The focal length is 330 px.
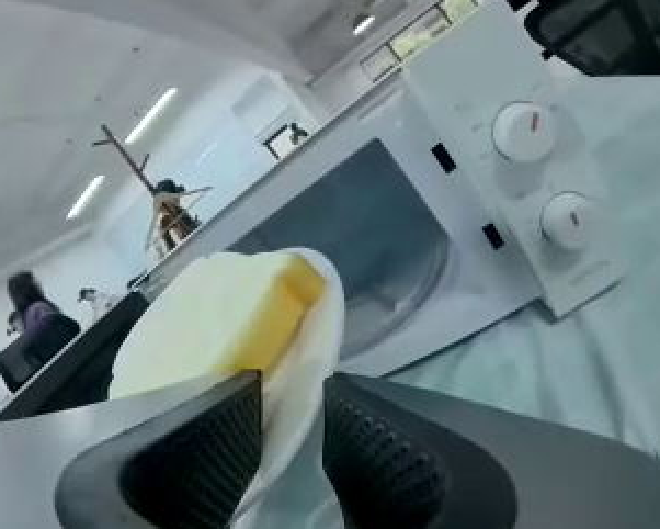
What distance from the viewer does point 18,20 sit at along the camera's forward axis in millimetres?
1622

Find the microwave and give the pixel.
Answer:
[426, 218]

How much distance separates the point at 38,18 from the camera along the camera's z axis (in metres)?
1.765

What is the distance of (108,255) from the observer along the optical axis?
520.8cm

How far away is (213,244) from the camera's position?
30.2cm

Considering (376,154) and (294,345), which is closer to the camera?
(294,345)

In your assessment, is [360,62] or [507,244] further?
[360,62]

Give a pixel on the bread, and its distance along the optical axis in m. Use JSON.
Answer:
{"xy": [202, 314], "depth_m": 0.140}

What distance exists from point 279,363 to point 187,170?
18.028 ft

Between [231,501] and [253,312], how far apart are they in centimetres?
6.6

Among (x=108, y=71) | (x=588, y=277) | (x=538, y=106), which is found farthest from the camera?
(x=108, y=71)

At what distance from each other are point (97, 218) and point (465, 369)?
20.916ft

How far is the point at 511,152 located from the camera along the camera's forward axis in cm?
19.0

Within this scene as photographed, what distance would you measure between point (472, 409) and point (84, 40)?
164.13 inches

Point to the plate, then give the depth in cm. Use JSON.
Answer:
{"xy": [321, 323], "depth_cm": 12.7}

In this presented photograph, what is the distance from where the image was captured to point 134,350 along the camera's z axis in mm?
150

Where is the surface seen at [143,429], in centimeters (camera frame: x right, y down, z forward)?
(-4.2, 4.0, 6.8)

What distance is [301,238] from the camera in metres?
0.339

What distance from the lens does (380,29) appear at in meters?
4.976

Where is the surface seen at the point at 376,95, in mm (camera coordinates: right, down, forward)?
(36, -122, 222)
